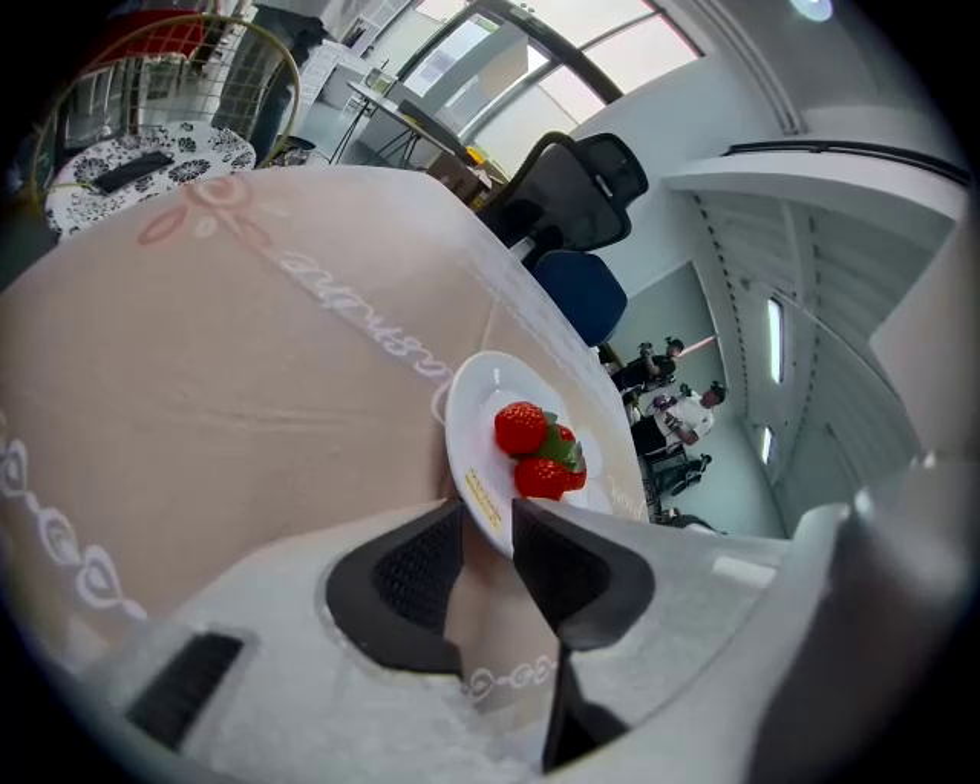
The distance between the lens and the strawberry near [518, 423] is 0.128 m.
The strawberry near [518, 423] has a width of 0.029 m.
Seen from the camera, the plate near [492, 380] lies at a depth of 0.167 m.
